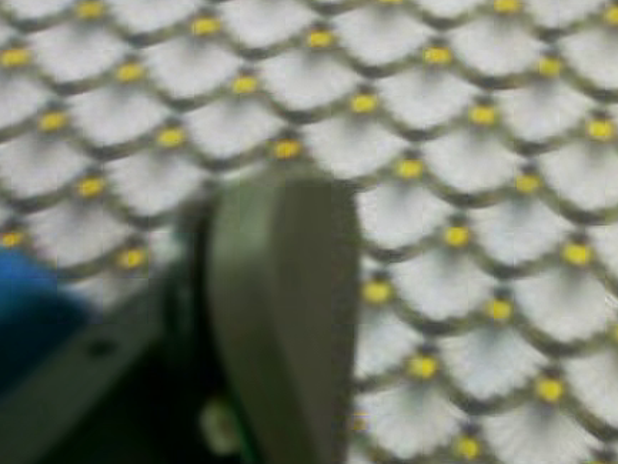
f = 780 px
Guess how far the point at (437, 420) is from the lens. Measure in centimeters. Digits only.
21

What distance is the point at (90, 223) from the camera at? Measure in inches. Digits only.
10

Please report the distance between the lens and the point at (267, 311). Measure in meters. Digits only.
0.09

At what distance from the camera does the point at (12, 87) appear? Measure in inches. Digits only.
11

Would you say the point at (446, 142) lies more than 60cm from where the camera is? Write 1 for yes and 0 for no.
0

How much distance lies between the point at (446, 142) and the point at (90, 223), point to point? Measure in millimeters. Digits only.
109

